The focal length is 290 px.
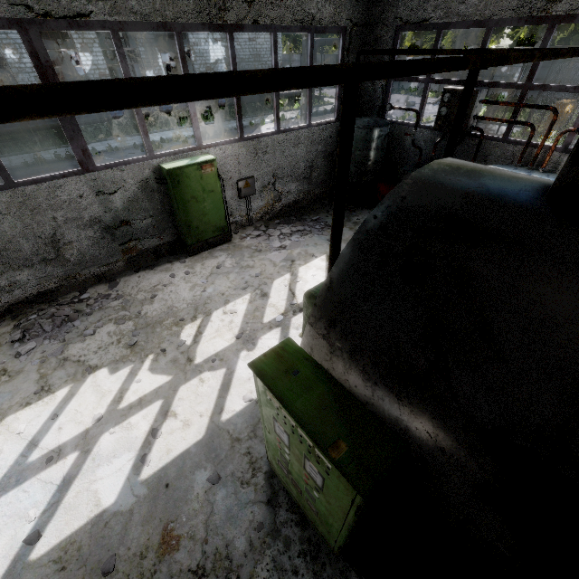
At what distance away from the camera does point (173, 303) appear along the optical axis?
693cm

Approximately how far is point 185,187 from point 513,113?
28.3 feet

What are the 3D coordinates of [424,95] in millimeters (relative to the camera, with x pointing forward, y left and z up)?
(8773, -4099, 5881)

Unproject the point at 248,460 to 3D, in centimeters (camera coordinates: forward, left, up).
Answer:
(427, 61, -253)

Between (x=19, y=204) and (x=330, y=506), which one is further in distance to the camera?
(x=19, y=204)

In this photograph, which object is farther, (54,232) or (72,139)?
(54,232)

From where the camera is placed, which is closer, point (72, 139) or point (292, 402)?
point (292, 402)

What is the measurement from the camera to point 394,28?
28.2 ft

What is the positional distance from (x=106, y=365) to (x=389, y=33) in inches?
463

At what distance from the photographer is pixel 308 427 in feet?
7.16

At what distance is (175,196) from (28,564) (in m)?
6.86

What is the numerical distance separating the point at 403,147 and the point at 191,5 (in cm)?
715

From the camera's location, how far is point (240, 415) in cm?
480

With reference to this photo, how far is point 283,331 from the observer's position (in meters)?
6.20

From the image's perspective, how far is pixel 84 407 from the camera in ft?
16.2

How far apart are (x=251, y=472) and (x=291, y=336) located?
2.62m

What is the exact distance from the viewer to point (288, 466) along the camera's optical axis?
3.23 metres

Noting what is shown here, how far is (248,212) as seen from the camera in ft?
31.6

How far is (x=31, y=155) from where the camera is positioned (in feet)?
57.3

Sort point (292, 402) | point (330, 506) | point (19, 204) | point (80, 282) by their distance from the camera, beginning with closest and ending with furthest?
1. point (292, 402)
2. point (330, 506)
3. point (19, 204)
4. point (80, 282)

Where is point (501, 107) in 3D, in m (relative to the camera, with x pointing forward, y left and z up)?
(25.22, -18.48, 15.88)

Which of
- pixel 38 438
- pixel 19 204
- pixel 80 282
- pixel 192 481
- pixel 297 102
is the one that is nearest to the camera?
pixel 192 481

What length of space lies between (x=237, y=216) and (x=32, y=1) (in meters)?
5.83
